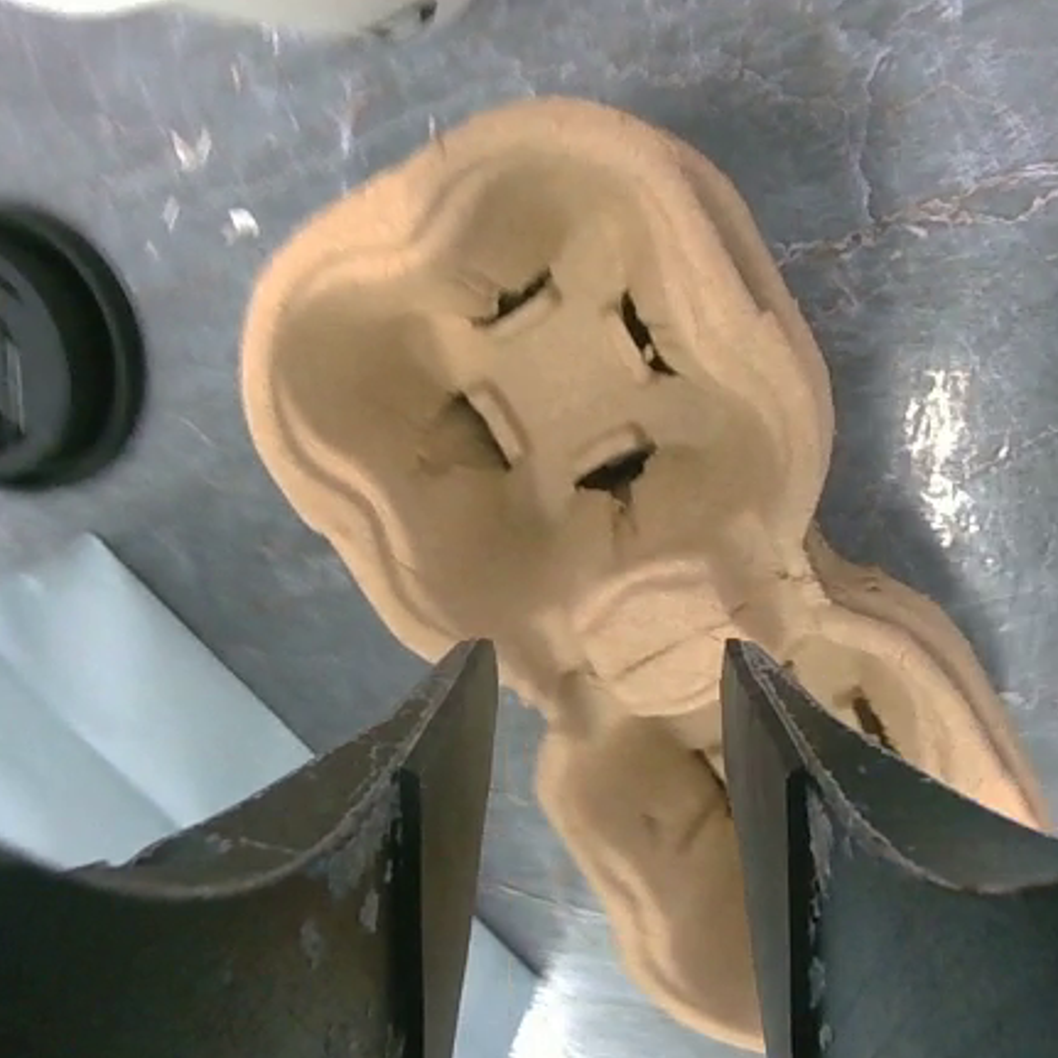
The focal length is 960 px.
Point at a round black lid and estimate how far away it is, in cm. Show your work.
Pixel: (6, 332)
Edge pixels: (8, 209), (8, 487)
Span in the image = 487 - 209 = 278 px
True span ~ 8.2 cm
Depth = focal length * true span / span in the image = 960 * 8.2 / 278 = 28.3 cm
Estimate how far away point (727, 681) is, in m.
0.13
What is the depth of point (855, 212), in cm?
23.4
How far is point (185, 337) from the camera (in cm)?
28.4
